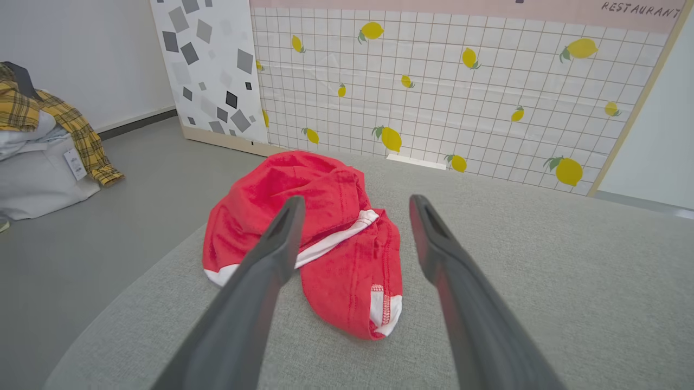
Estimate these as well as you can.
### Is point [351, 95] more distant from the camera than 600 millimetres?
Yes.

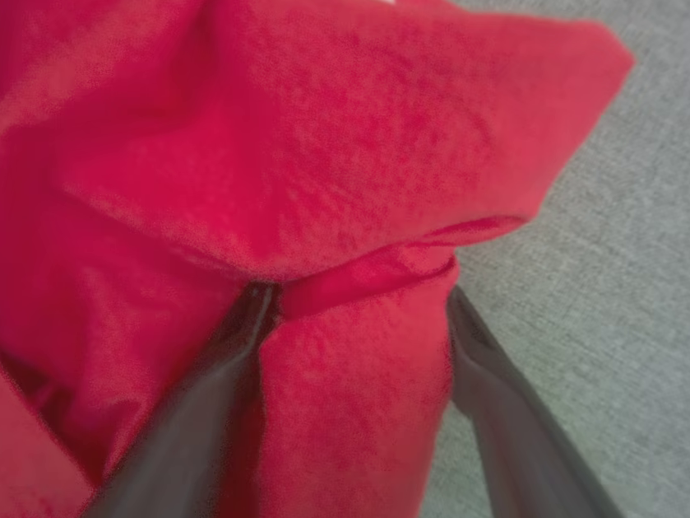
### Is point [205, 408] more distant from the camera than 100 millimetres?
No.

